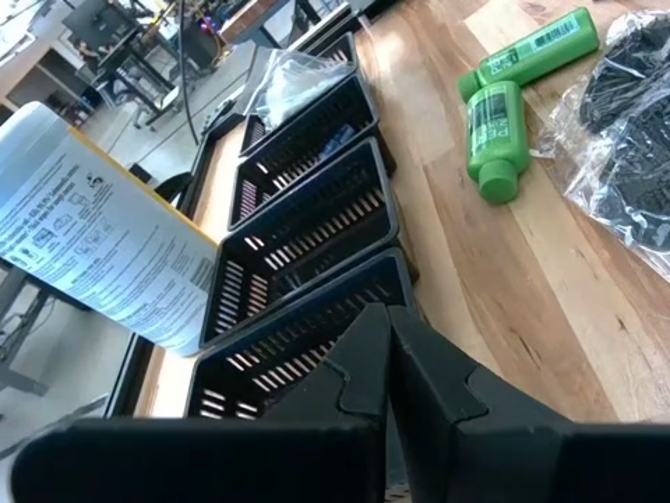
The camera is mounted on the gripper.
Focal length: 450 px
> For this image, is point (45, 479) less than 6.3 cm away from the camera? Yes or no?
Yes.
> How far back from the lens is point (42, 62)?
Approx. 487.5 cm.
> Give the depth of point (412, 229) relative to the camera.
Approx. 31.9 cm.
> How far does point (66, 136) lie from the point of view of this shot?
Approx. 32.1 cm.
